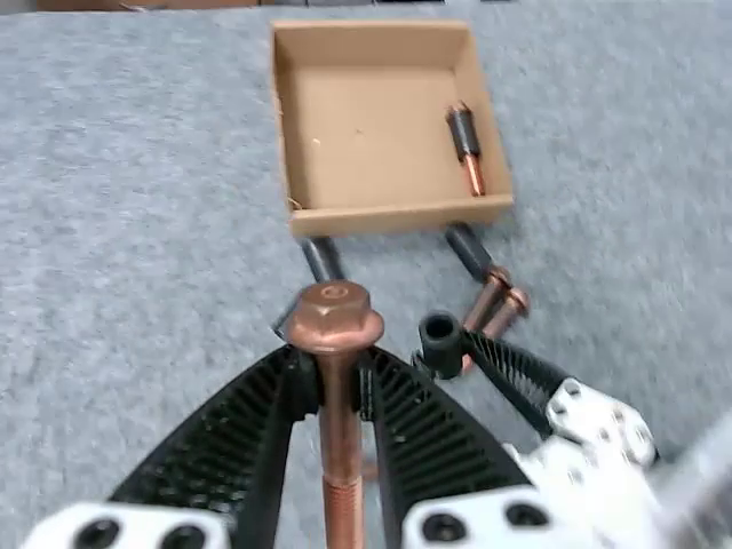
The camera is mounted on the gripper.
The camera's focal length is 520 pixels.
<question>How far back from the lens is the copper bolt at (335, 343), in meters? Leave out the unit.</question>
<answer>0.118</answer>
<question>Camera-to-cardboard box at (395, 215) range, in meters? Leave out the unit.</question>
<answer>0.347</answer>
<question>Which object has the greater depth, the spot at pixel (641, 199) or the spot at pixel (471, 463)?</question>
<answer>spot at pixel (641, 199)</answer>
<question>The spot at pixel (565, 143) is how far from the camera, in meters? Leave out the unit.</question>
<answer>0.425</answer>
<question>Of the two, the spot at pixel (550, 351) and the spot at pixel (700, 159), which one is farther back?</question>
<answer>spot at pixel (700, 159)</answer>
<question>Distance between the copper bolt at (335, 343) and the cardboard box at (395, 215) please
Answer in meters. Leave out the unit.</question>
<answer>0.237</answer>
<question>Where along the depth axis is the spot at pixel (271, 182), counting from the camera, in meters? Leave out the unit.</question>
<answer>0.395</answer>
